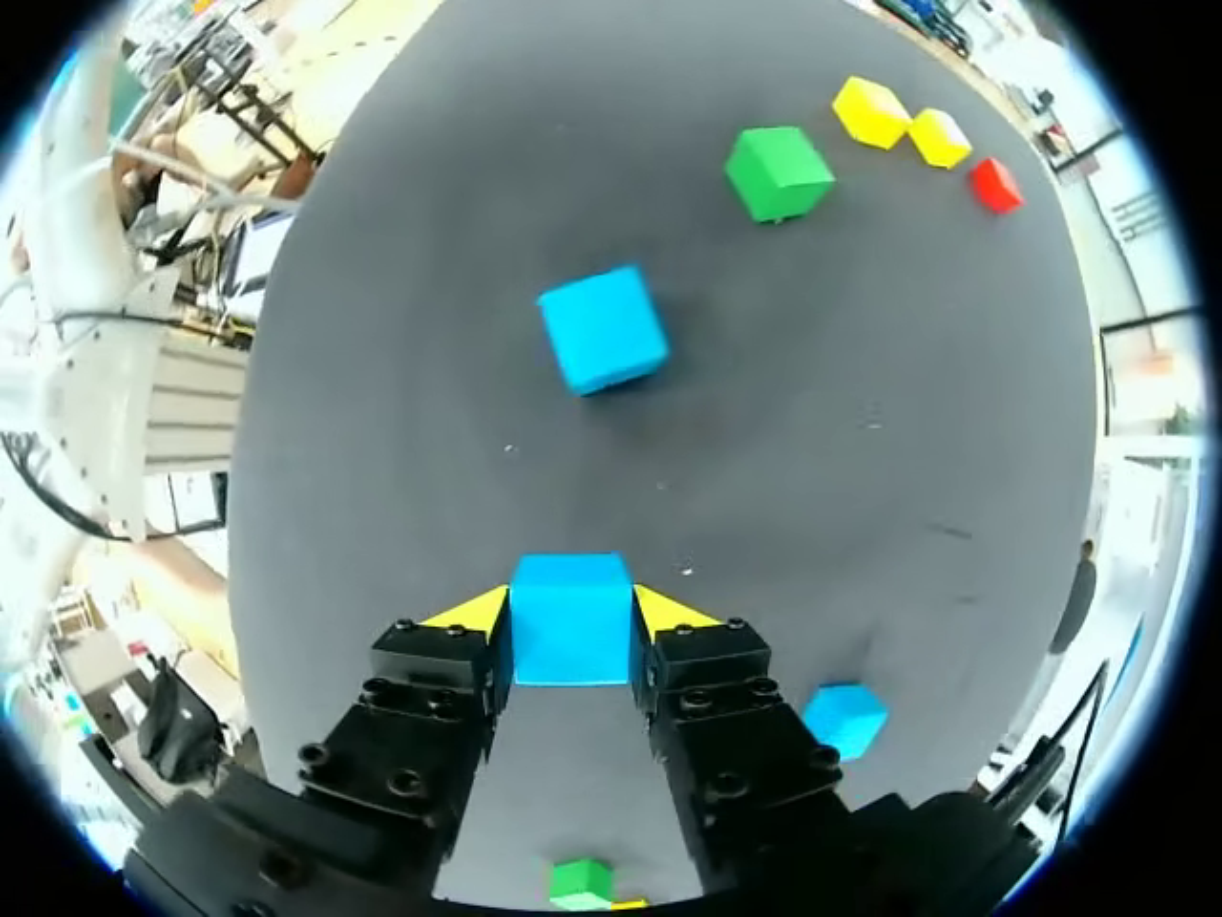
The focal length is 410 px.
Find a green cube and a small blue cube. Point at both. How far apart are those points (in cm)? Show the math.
Green cube: pixel (778, 172), depth ≈ 11.0 cm
Small blue cube: pixel (604, 329), depth ≈ 11.1 cm
Difference in the image plane ≈ 9.3 cm
Depth difference = 11.1 - 11.0 = 0.1 cm
Distance = sqrt(difference in the image plane^2 + depth difference^2) = sqrt(9.3^2 + 0.1^2) = 9.3 cm
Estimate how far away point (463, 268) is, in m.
0.142
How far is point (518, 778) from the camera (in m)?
0.145
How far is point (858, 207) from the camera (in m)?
0.134
